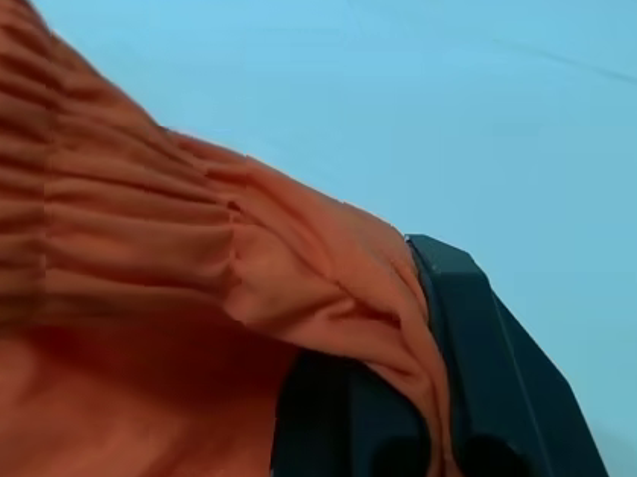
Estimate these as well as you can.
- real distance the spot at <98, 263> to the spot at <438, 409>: 39 mm
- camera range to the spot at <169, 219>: 69 mm
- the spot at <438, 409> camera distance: 63 mm
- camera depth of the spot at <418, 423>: 62 mm
